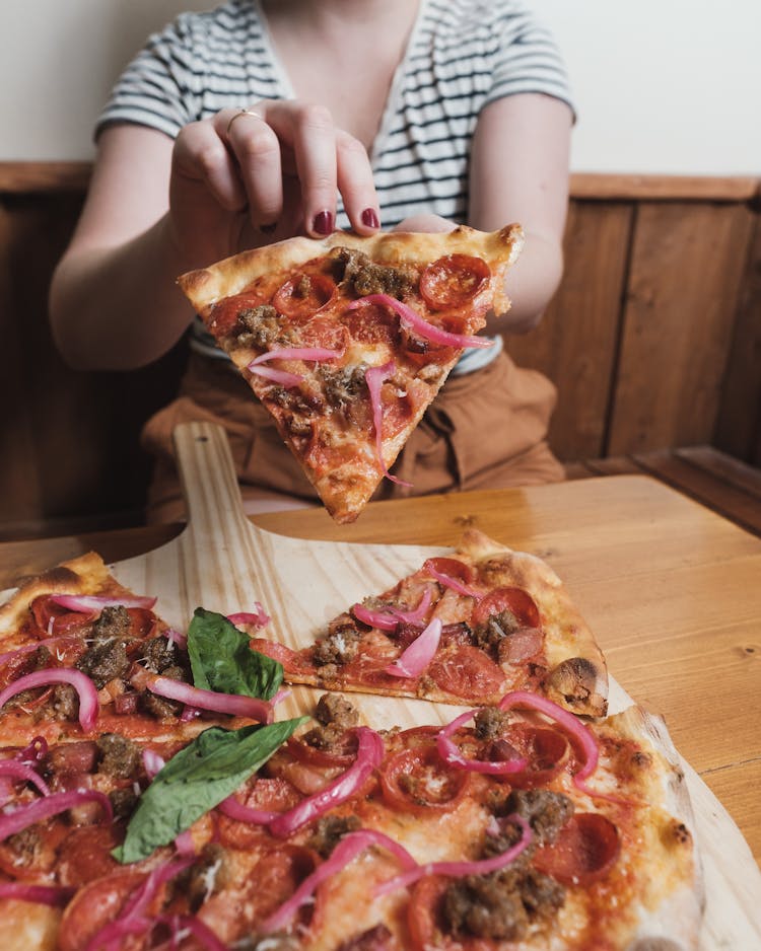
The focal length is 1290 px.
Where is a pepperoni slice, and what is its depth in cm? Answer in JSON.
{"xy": [580, 850], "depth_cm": 45.6}
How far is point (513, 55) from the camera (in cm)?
76.0
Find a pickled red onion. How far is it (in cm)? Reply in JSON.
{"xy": [462, 865], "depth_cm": 44.2}
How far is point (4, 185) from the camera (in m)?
0.855
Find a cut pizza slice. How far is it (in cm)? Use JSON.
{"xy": [459, 636], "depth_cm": 55.8}
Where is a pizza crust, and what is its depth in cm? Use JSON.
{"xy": [369, 245], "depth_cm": 58.8}
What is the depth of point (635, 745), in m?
0.492
